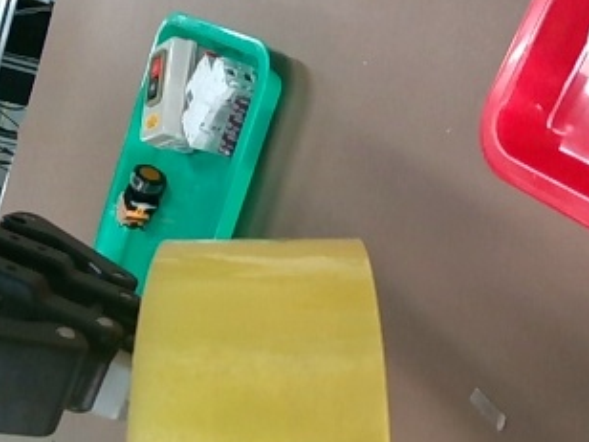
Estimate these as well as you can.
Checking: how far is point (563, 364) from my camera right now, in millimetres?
about 372mm
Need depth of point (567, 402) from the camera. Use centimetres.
about 36.6cm
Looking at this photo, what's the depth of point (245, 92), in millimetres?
about 640mm
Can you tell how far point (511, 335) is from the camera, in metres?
about 0.402m
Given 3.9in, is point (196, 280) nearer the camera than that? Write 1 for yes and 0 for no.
0
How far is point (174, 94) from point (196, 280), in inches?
about 22.9in
